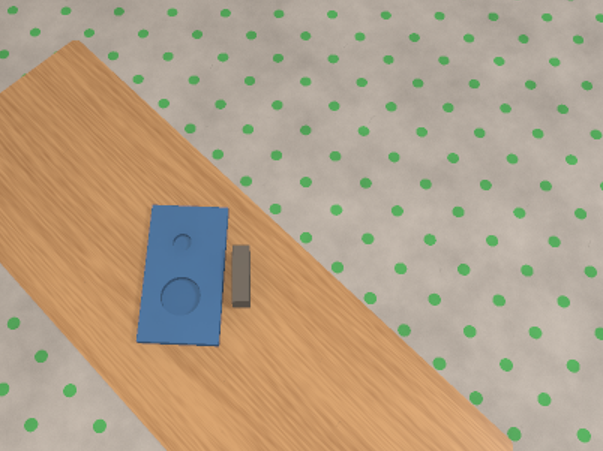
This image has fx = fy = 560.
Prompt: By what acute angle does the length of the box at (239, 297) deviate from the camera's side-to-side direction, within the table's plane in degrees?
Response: Roughly 88 deg

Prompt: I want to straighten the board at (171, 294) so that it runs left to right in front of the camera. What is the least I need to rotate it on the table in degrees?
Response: Roughly 89 deg

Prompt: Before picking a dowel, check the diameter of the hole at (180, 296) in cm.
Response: Roughly 3.7 cm

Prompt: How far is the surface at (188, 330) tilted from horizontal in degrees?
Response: Roughly 0 deg

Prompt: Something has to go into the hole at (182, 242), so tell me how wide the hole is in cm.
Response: Roughly 1.8 cm

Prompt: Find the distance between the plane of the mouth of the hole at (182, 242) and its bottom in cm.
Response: Roughly 0.6 cm

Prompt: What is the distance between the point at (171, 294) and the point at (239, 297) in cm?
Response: Roughly 6.9 cm

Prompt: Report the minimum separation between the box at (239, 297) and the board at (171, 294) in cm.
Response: Roughly 0.8 cm

